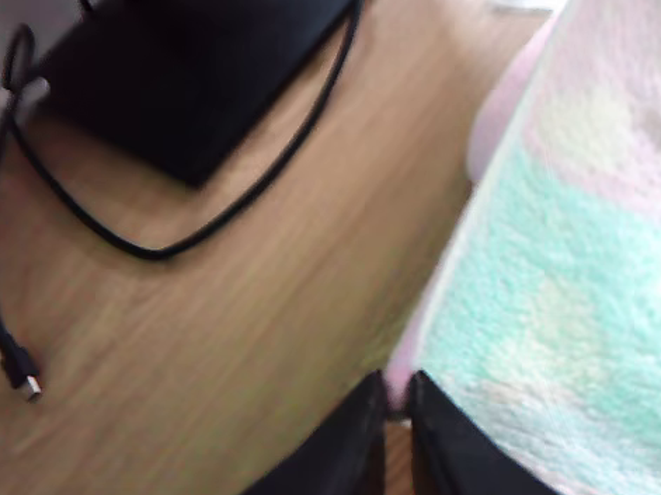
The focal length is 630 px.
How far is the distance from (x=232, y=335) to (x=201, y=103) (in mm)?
132

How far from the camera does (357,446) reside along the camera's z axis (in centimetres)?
9.8

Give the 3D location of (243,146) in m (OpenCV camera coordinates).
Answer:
(-0.040, -0.047, 0.298)

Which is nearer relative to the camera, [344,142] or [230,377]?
[230,377]

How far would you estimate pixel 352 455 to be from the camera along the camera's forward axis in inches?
3.76

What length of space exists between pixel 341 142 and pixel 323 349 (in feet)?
0.317

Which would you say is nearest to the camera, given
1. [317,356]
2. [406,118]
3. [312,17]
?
[317,356]

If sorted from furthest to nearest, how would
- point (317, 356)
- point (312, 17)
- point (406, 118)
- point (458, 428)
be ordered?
point (312, 17) > point (406, 118) > point (317, 356) > point (458, 428)

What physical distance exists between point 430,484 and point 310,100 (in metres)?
0.225

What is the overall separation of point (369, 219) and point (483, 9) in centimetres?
11.5

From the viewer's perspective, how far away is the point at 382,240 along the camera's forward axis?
238mm

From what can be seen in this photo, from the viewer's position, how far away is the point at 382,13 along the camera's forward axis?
12.20 inches

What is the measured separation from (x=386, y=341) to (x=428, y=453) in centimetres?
11.7

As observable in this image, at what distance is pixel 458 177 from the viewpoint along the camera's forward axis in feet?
0.779

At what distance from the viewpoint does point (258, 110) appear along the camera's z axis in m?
0.301

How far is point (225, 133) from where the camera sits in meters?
0.299

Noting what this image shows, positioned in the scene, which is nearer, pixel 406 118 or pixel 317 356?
pixel 317 356

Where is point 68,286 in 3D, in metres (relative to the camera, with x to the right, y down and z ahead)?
(-0.121, 0.018, 0.304)

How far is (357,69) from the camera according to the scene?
29.6 centimetres

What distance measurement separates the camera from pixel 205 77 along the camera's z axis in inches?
13.01

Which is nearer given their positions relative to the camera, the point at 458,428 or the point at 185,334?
the point at 458,428

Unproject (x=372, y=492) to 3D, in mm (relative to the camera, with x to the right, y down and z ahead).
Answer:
(7, 42, 107)

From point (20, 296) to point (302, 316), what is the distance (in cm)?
15.8
